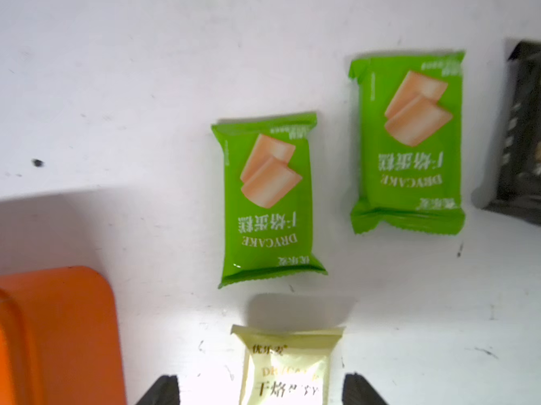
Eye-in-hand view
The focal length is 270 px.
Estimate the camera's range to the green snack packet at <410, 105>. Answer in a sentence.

The distance from the camera to the green snack packet at <410, 105> comes out to 0.127 m.

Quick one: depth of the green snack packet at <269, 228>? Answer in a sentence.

In camera coordinates, the green snack packet at <269, 228> has a depth of 0.132 m.

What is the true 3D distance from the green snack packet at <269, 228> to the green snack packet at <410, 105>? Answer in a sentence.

From the green snack packet at <269, 228> to the green snack packet at <410, 105> it is 0.085 m.

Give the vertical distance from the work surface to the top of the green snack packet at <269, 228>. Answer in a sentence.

Measured up from the work surface, the highest point of the green snack packet at <269, 228> is at 0.015 m.

